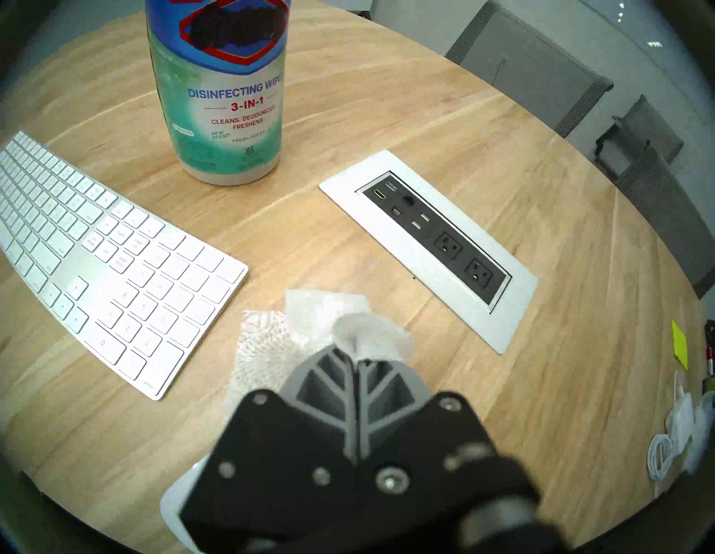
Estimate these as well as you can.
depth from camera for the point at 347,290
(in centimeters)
23.3

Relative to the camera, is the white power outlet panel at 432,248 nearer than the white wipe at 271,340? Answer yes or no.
no

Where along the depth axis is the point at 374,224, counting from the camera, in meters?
0.276

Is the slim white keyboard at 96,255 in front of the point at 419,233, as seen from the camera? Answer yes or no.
yes

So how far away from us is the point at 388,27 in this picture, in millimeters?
2035

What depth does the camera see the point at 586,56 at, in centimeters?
129.2

